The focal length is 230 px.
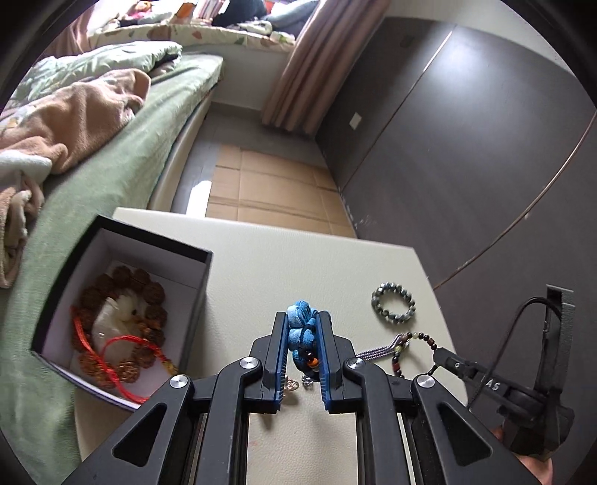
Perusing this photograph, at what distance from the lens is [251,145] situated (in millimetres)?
1218

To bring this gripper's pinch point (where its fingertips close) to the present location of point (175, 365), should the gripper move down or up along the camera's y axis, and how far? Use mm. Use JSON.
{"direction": "down", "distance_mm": 43}

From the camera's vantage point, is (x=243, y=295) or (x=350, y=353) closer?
(x=350, y=353)

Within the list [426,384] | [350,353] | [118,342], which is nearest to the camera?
[426,384]

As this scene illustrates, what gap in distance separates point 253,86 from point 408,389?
1.709m

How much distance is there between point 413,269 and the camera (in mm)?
334

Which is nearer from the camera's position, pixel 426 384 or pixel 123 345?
pixel 426 384

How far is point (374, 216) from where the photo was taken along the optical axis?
97.5 cm

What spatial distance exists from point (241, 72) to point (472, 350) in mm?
1840

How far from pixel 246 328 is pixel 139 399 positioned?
0.362 ft

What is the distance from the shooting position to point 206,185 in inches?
35.17

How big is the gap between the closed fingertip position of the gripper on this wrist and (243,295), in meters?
0.092

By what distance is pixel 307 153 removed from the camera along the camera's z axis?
4.630ft

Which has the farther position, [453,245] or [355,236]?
[355,236]

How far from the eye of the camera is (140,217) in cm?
19.9

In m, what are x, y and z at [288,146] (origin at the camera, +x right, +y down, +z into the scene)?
(-0.076, -0.731, 1.364)

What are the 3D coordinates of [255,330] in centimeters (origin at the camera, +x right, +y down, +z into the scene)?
(-3.9, 6.2, 19.1)

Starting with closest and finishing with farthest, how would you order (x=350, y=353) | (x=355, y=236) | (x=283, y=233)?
(x=350, y=353) → (x=283, y=233) → (x=355, y=236)

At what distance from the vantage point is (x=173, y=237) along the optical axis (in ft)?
0.678

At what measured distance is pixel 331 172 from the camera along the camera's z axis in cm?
134.1

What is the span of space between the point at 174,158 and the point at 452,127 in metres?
0.923

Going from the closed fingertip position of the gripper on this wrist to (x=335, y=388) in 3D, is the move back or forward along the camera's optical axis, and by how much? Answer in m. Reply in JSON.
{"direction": "back", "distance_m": 0.060}

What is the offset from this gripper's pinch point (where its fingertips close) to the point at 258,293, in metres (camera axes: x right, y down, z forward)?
(-0.039, -0.002, 0.083)

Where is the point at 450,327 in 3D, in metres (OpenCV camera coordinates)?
(0.467, 0.212, 0.584)

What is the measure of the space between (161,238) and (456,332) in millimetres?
750

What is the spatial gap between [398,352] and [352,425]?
10.3 cm

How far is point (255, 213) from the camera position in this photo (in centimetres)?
90.8
